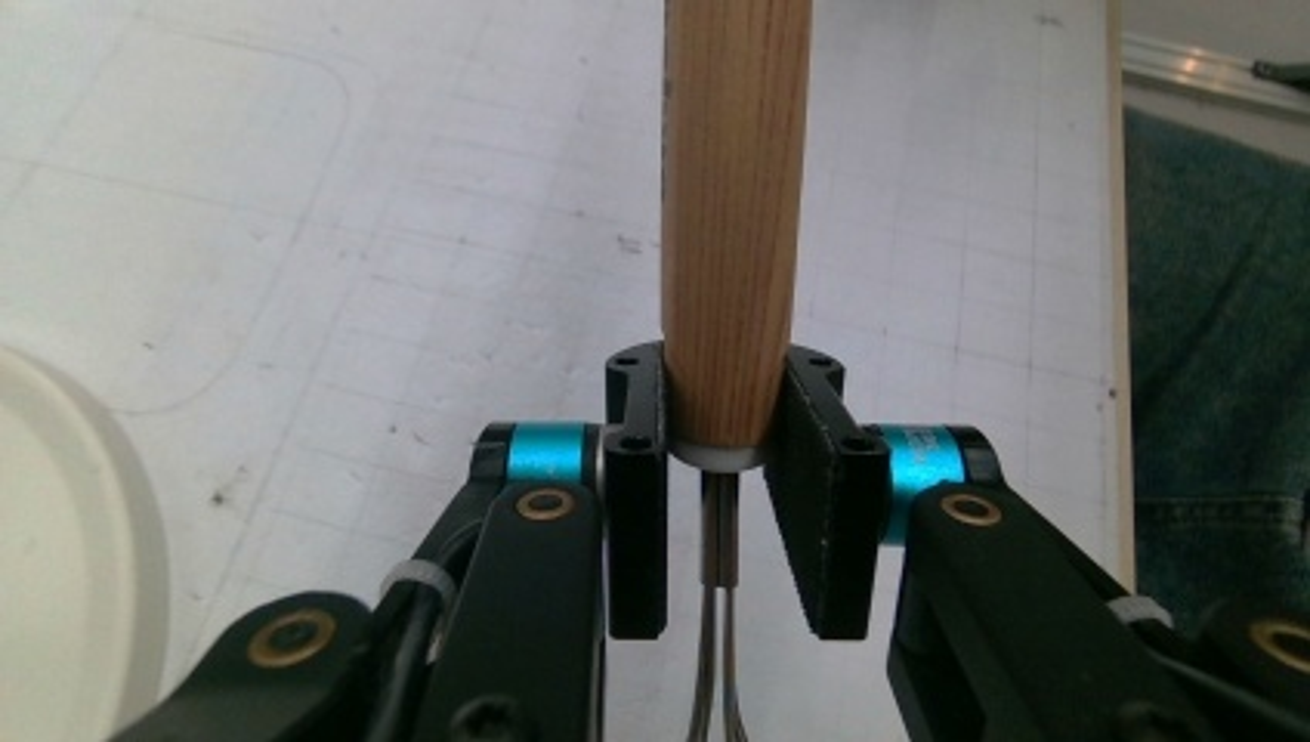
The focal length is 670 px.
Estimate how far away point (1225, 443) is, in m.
0.264
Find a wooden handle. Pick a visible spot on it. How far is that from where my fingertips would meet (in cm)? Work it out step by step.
Where the fingertips would meet: pixel (716, 409), depth ≈ 11.2 cm
Wooden handle: pixel (733, 38), depth ≈ 7.7 cm
Forward = object depth - fingertip depth = 7.7 - 11.2 = -3.5 cm
Right of the fingertips ≈ -0.1 cm
Down from the fingertips ≈ -4.5 cm
Distance = √(forward² + right² + down²) = √((-3.5)² + (-0.1)² + (-4.5)²) = 5.7 cm
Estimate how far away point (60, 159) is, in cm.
23.7
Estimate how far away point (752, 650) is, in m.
0.182
